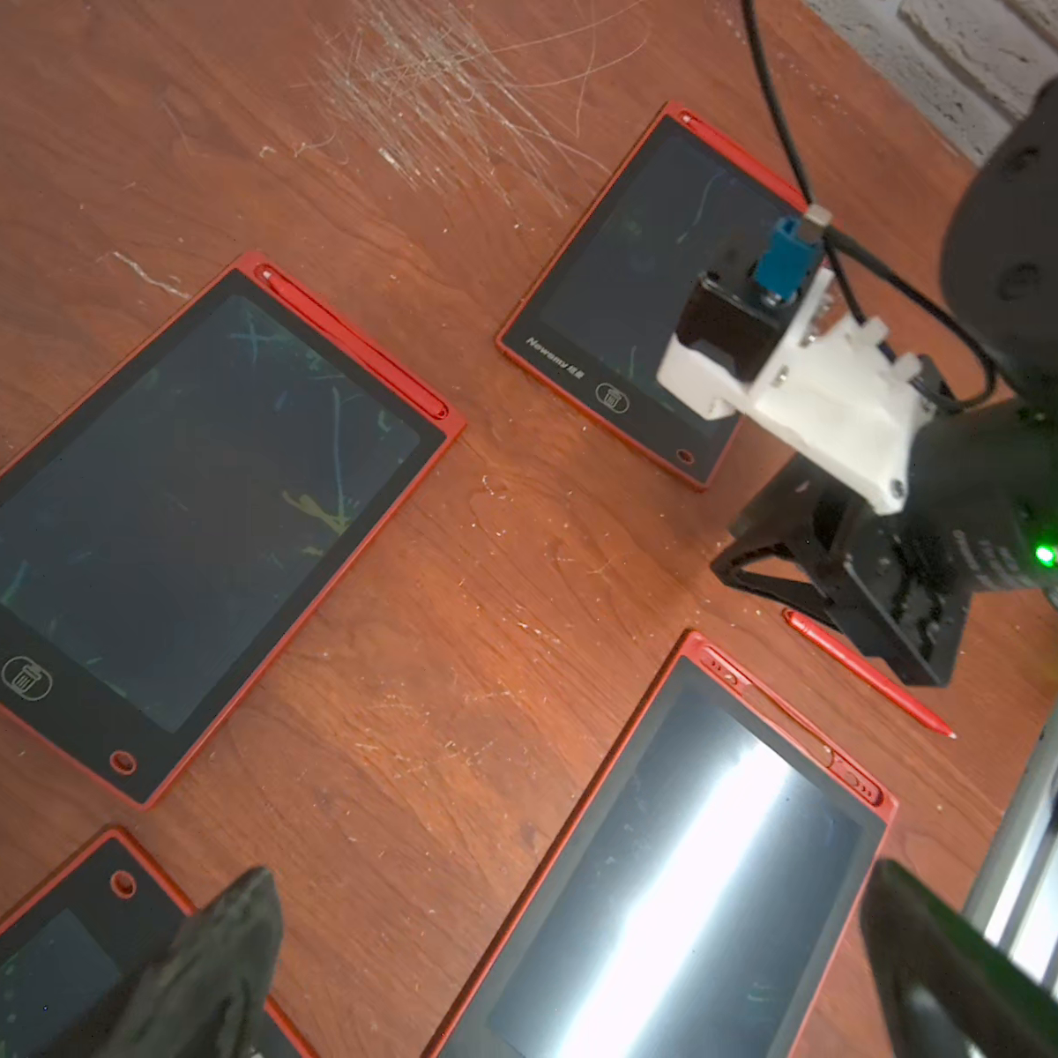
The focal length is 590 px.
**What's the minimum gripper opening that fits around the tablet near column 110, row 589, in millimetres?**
143 millimetres.

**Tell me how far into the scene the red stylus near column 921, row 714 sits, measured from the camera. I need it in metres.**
0.330 metres.

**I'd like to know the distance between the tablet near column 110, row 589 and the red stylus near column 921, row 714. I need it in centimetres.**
41.1 centimetres.

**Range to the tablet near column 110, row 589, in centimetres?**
26.4 centimetres.

